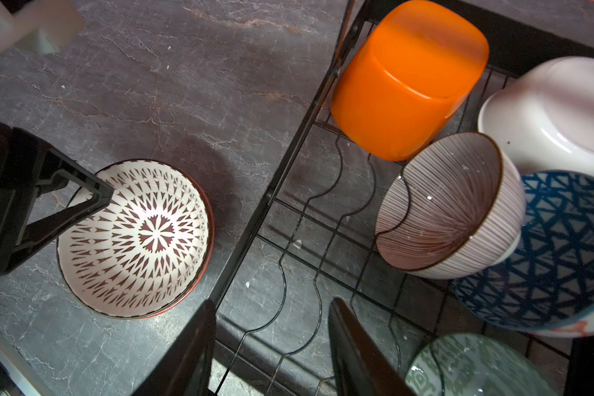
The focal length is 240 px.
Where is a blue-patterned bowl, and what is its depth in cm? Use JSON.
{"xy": [543, 294], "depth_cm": 18.4}
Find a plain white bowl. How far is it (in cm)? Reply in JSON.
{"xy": [546, 118], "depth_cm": 19.2}
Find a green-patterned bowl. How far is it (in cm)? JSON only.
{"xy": [480, 367], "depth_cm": 18.4}
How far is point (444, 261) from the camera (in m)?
0.145
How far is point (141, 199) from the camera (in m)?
0.224
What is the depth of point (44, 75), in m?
0.311
